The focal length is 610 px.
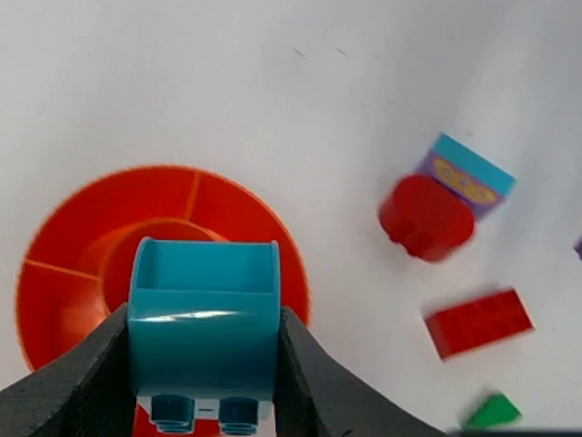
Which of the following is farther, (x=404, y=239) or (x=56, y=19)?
(x=56, y=19)

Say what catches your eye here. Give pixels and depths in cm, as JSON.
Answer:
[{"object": "teal plastic block", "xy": [203, 310], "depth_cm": 12.4}, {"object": "round orange divided bowl", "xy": [70, 278], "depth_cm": 29.5}]

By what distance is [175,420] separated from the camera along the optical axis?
0.442 ft

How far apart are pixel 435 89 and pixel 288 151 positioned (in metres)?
0.142

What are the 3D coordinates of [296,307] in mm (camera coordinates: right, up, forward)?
(3, -49, 334)

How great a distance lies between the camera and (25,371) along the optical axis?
355 millimetres

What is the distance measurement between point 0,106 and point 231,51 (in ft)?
0.595

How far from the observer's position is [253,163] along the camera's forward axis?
44.9 centimetres

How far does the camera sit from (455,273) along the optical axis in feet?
1.464

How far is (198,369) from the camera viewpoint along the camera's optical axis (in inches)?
4.99

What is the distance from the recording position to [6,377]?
351 millimetres

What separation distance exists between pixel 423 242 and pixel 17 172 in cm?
28.5

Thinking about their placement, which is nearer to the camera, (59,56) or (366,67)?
(59,56)

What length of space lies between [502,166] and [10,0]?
0.409 metres

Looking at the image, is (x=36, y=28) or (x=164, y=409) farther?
(x=36, y=28)

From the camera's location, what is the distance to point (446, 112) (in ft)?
1.658

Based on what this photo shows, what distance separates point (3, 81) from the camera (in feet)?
1.421

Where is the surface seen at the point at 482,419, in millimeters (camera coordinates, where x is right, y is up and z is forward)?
(121, -128, 392)
